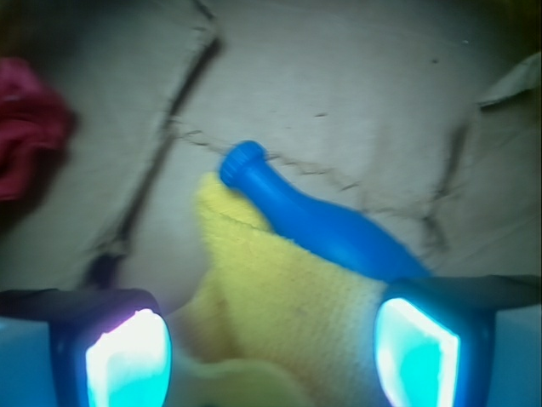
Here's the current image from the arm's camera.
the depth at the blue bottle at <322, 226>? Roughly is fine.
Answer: Roughly 0.08 metres from the viewpoint.
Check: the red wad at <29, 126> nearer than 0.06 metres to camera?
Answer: no
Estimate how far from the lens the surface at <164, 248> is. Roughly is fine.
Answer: The depth is 0.10 metres.
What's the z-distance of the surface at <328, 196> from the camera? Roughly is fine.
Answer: That's 0.10 metres.
